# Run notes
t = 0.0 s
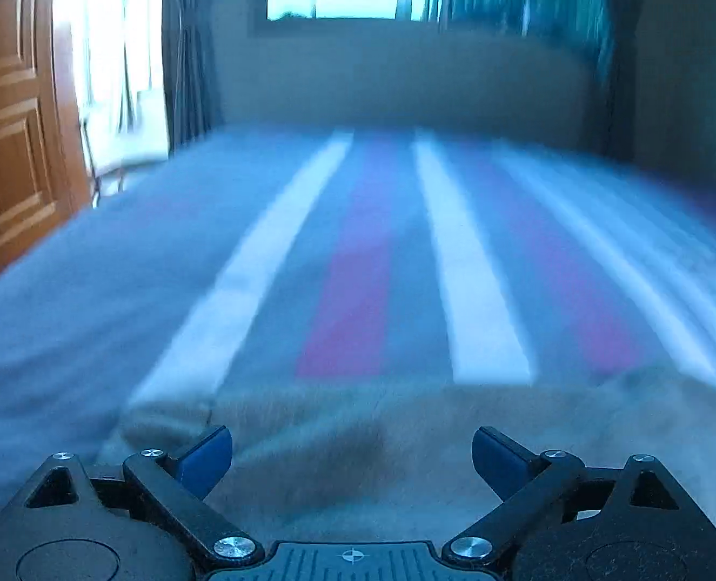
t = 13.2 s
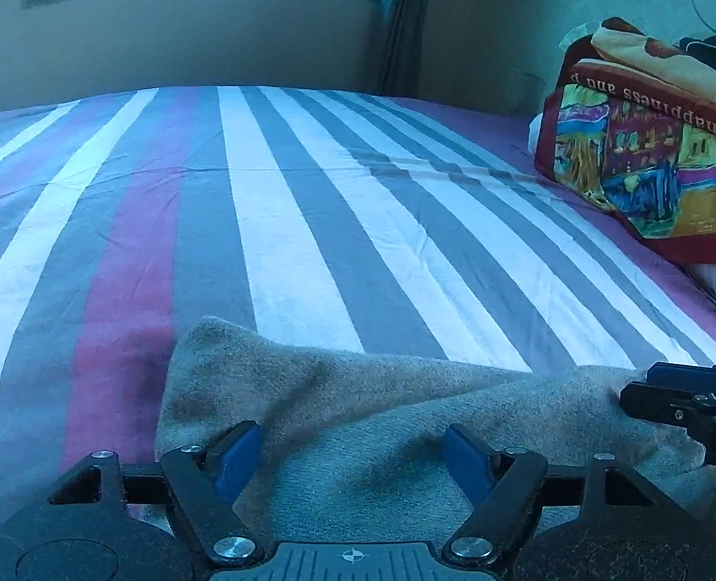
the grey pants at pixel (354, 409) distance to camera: 154 millimetres
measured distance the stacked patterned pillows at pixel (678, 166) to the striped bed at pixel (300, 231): 611 millimetres
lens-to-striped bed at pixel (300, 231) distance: 328 millimetres
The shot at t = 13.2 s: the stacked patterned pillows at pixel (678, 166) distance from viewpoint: 478 millimetres
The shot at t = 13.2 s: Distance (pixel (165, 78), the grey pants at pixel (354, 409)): 1725 millimetres
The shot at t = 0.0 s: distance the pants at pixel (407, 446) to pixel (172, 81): 1882 millimetres
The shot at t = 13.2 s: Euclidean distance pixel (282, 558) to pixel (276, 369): 98 millimetres
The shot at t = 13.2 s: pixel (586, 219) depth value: 534 millimetres
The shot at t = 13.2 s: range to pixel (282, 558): 56 millimetres
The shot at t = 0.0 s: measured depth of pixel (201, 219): 441 millimetres
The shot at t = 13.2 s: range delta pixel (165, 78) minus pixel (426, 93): -409 millimetres
